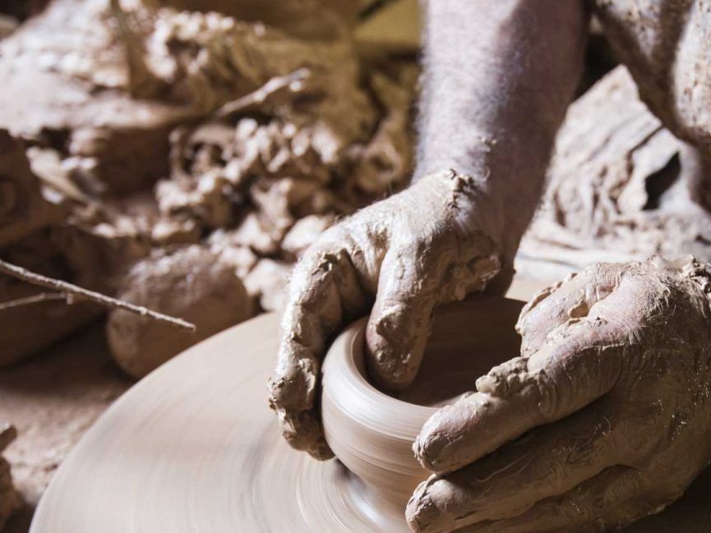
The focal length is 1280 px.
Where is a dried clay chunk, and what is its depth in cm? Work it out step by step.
Location: (175, 297)
Endpoints: (112, 349), (231, 270)
Size in pixels = sqrt((231 - 112)^2 + (349 - 270)^2) = 143 px
Actual size ≈ 7.8 cm
Distance from the camera = focal length * actual size / size in pixels = 1280 * 7.8 / 143 = 69.8 cm
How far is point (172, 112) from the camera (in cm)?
88.0
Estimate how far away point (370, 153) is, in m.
0.896
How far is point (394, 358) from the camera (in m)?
0.440
